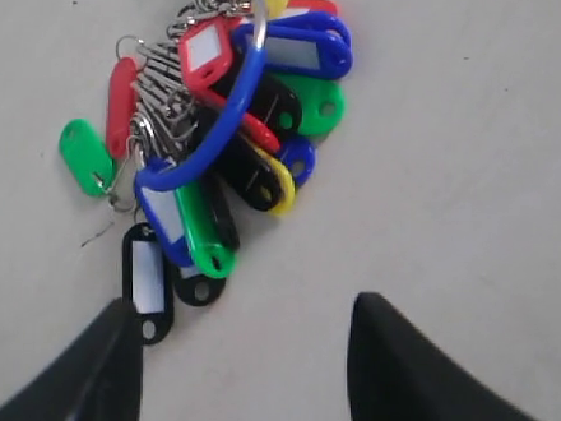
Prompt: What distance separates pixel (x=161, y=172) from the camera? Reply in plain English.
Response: 246 mm, roughly.

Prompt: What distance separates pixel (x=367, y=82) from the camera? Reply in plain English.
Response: 224 mm, roughly.

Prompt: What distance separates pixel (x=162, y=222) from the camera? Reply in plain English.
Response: 246 mm, roughly.

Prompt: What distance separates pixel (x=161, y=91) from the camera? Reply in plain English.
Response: 261 mm, roughly.

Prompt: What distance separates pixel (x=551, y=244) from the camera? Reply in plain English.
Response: 186 mm, roughly.

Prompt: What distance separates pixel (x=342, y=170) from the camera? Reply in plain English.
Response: 224 mm, roughly.

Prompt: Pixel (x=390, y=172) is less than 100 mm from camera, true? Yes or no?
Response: no

